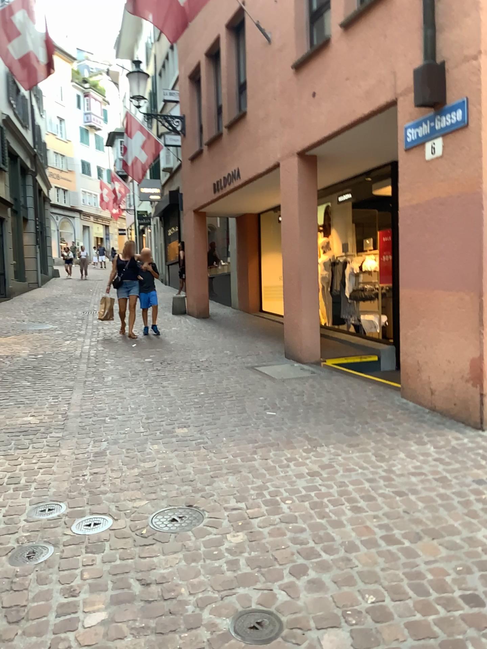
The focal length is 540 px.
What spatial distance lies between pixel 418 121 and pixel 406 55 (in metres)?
0.66

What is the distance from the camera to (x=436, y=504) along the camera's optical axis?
111 inches

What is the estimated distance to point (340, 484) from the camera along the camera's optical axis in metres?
3.12

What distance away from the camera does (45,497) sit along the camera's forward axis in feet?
10.1

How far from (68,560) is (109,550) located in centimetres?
18

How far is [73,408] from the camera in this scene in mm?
4805

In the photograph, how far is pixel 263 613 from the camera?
2055mm

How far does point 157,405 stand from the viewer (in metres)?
4.86

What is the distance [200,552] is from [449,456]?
1854mm

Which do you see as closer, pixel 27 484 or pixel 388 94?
pixel 27 484

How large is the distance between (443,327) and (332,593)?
283 cm

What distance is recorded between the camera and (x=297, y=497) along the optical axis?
298 cm

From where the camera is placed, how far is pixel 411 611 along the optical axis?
2.01 m

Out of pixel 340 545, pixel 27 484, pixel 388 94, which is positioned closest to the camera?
pixel 340 545

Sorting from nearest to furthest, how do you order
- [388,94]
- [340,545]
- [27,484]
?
[340,545]
[27,484]
[388,94]

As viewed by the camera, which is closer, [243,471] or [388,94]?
[243,471]

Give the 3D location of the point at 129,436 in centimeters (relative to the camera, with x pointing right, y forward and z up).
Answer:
(-86, 409, -90)

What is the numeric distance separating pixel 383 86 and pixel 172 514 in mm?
4155

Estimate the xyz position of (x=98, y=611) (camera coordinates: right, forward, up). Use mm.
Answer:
(-555, 2080, -1136)

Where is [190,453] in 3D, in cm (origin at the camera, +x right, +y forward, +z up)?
(-36, 371, -94)

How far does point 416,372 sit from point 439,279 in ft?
2.73

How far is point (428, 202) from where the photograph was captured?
445 cm
